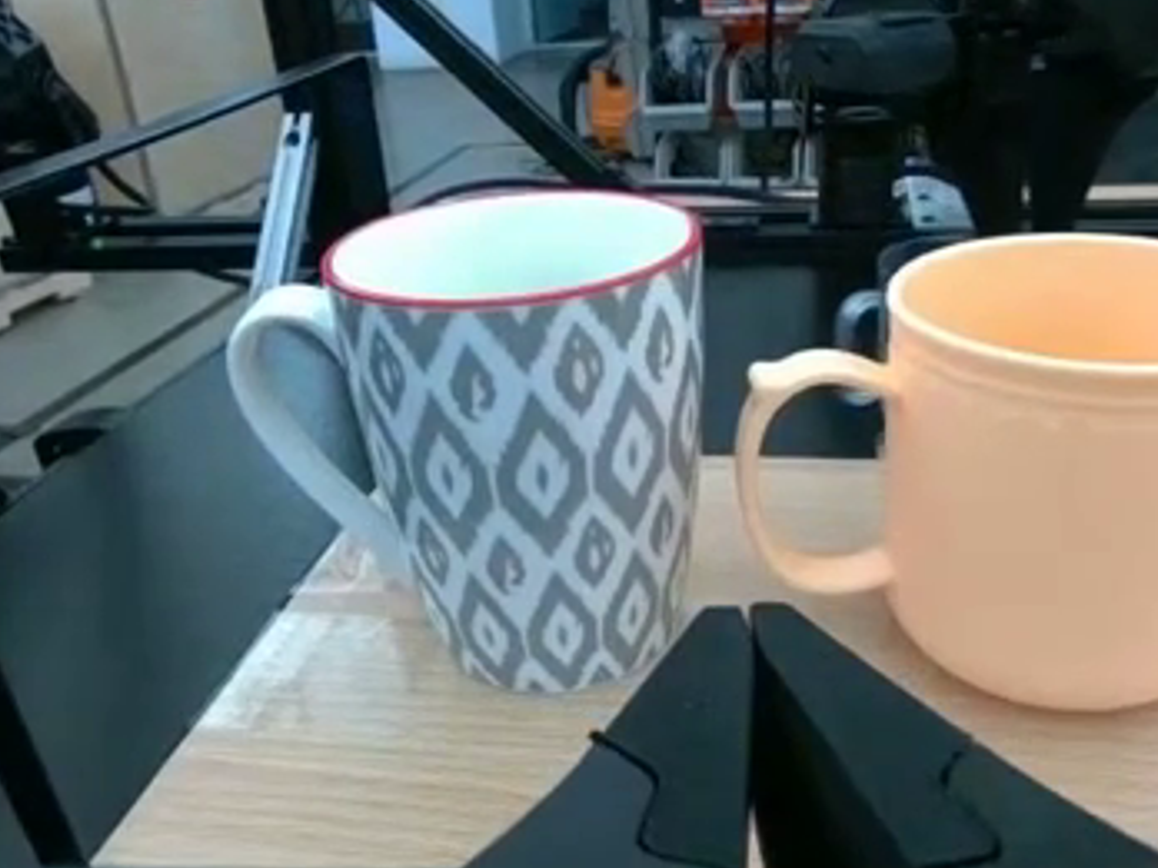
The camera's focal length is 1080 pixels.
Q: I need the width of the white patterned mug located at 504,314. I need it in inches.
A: 4.1 inches
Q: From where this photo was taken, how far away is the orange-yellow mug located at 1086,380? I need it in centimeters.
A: 19.5 centimeters
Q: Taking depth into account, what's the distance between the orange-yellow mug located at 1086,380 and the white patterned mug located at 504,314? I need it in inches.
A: 4.3 inches
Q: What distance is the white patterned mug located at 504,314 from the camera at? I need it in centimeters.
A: 20.6 centimeters
